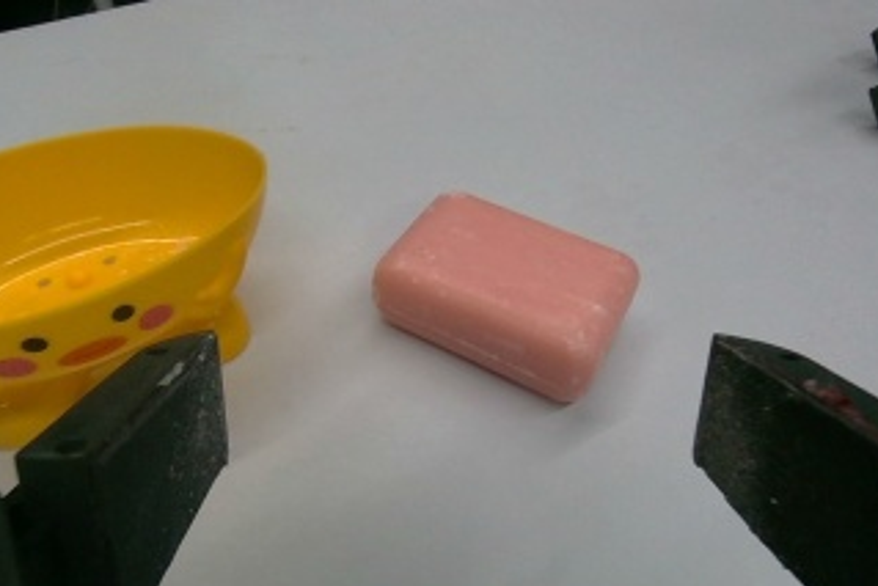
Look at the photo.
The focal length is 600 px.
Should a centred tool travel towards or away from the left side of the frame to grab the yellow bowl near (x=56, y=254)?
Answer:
Towards.
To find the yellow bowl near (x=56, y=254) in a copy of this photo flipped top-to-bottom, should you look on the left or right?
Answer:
Left.
